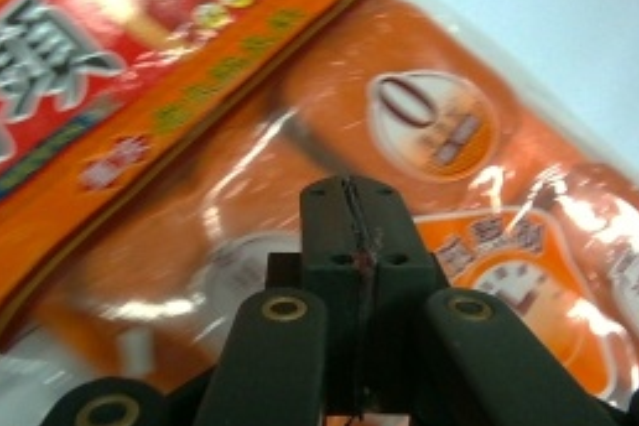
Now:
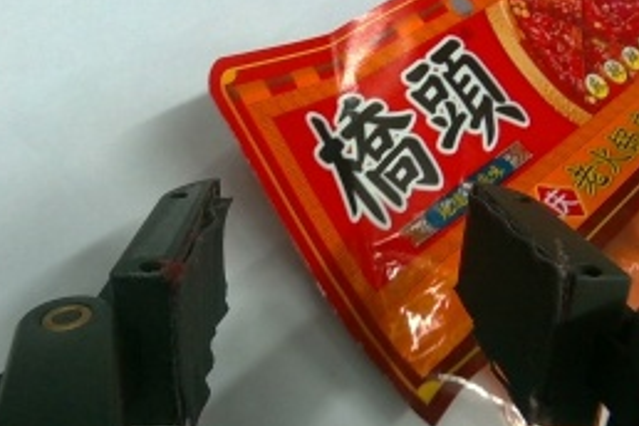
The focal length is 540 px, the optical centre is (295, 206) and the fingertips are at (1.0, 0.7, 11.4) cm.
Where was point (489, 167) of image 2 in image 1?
[67, 126]
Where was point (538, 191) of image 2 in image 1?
[114, 142]
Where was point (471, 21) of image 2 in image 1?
out of view
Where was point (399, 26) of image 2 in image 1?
out of view
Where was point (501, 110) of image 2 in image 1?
[87, 63]
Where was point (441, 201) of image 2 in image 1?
[6, 172]
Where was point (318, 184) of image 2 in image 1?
out of view
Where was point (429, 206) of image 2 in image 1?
out of view
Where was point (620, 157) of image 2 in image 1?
[216, 88]
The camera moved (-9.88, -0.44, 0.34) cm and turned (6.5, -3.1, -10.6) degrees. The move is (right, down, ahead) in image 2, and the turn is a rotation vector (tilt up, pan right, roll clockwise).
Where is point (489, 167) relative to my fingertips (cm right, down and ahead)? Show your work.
Match in image 1: (67, 126)
Lens distortion: small
Corrected for the turn = (67, 126) rotated by (-6.5, 3.1, 10.6) degrees = (116, 152)
Disparity in x = 116 - 489 = -373 px
Pixels from centre = 116 - 295 = -179 px
Depth = (focal length * move right - pixels from centre * move ahead) / disparity = (540 * (-9.88) - (-179) * 0.34) / (-373) = (-5335.2 - (-60.86)) / (-373) = -5274.34 / (-373) = 14.1 cm
Right of the camera = (x - centre x) * depth / focal length = (489 - 295) * 14.1 / 540 = 5.1 cm
Down from the camera = (y - centre y) * depth / focal length = (167 - 206) * 14.1 / 540 = -1.0 cm
Offset = (right, down, depth) - fingertips = (5.1, -1.0, 14.1) - (1.0, 0.7, 11.4) = (4.1, -1.7, 2.7) cm
Is that point where the fingertips would close? no
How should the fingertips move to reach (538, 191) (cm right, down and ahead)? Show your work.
Match in image 1: (114, 142)
Lens distortion: small
Corrected for the turn = (114, 142) rotated by (-6.5, 3.1, 10.6) degrees = (156, 175)
Disparity in x = 156 - 538 = -382 px
Pixels from centre = 156 - 295 = -139 px
Depth = (focal length * move right - pixels from centre * move ahead) / disparity = (540 * (-9.88) - (-139) * 0.34) / (-382) = (-5335.2 - (-47.26)) / (-382) = -5287.94 / (-382) = 13.8 cm
Right of the camera = (x - centre x) * depth / focal length = (538 - 295) * 13.8 / 540 = 6.2 cm
Down from the camera = (y - centre y) * depth / focal length = (191 - 206) * 13.8 / 540 = -0.4 cm
Offset = (right, down, depth) - fingertips = (6.2, -0.4, 13.8) - (1.0, 0.7, 11.4) = (5.2, -1.1, 2.4) cm
Is that point where the fingertips would close? no
